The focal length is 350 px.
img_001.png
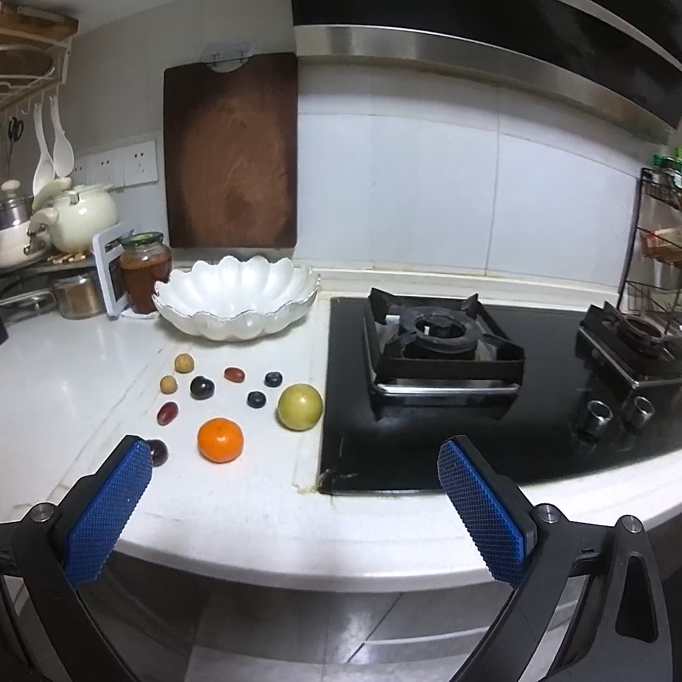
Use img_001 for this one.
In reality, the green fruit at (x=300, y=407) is 4.7 cm wide.
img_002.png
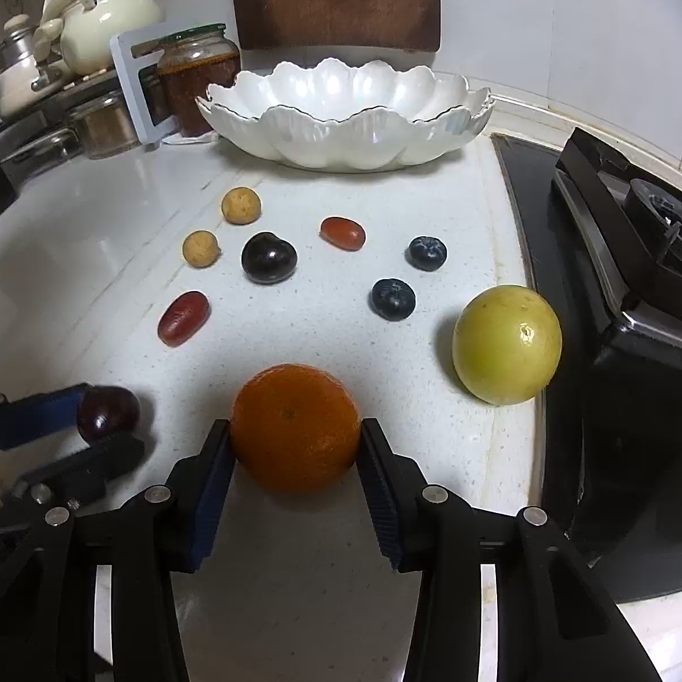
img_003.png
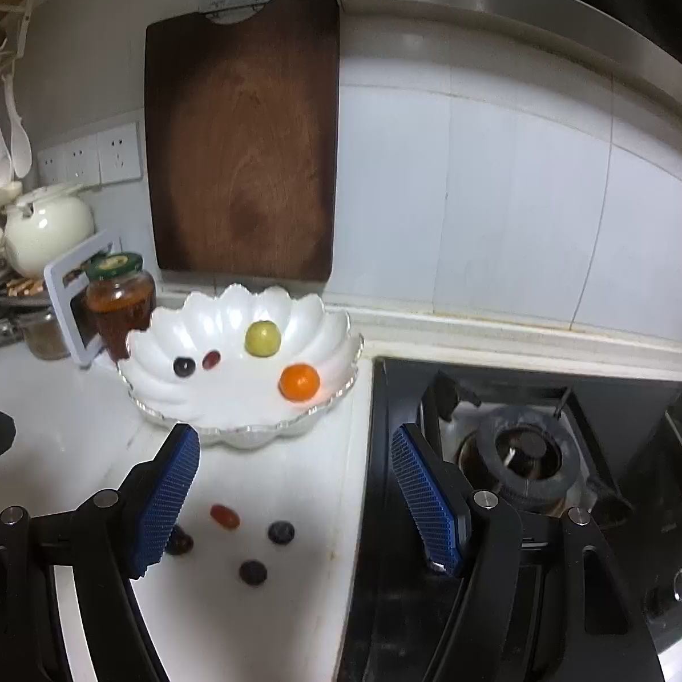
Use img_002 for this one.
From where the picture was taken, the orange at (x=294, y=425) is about 10.0 cm away.
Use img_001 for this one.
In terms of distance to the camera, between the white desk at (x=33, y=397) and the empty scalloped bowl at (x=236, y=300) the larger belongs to the empty scalloped bowl.
